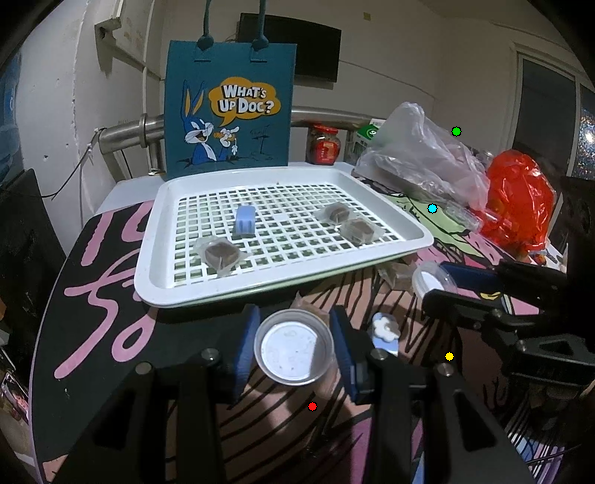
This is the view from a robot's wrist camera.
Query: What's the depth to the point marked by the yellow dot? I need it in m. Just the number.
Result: 0.151
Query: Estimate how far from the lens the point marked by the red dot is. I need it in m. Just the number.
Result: 0.122
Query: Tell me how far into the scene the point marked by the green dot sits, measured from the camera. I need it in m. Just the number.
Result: 1.678
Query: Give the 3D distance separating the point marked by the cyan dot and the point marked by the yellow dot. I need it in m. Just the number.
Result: 0.340
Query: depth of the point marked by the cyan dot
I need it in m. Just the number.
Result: 0.401
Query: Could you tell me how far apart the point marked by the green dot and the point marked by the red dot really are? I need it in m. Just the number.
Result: 2.638
